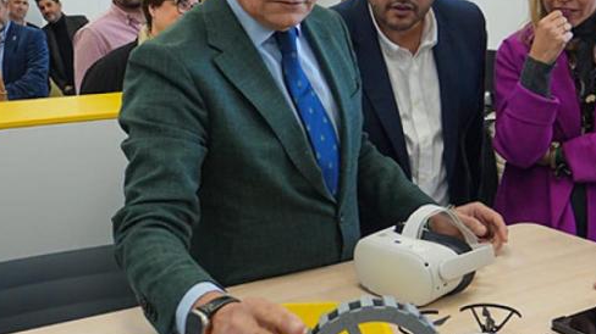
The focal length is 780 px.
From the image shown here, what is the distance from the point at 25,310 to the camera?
1.47 m

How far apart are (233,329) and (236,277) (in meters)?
0.51

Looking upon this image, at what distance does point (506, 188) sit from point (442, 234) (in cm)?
86

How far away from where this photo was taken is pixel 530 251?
4.97 feet

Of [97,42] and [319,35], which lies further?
[97,42]

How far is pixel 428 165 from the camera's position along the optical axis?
6.50 ft

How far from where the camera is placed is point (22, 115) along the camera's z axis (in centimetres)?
212

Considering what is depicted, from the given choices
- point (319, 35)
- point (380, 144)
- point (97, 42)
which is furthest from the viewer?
point (97, 42)

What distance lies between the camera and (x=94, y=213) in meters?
2.18

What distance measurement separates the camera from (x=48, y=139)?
2.09 m

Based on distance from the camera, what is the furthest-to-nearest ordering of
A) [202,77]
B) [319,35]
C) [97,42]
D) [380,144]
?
[97,42], [380,144], [319,35], [202,77]

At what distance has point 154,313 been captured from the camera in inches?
41.3

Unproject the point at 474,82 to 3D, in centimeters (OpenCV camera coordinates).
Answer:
(46, -22, 201)

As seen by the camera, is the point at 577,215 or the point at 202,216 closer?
the point at 202,216

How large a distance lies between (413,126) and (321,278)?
69 centimetres

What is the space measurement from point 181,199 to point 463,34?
111cm

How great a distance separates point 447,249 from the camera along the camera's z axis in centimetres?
127

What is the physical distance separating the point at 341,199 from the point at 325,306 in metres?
0.30

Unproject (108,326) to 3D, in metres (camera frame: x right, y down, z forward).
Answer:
(-0.31, 0.26, 1.25)

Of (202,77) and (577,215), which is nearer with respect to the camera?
(202,77)

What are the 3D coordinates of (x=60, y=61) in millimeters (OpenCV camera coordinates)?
(-1860, -826, 6029)

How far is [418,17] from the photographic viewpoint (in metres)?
1.93

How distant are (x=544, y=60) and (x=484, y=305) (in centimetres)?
85
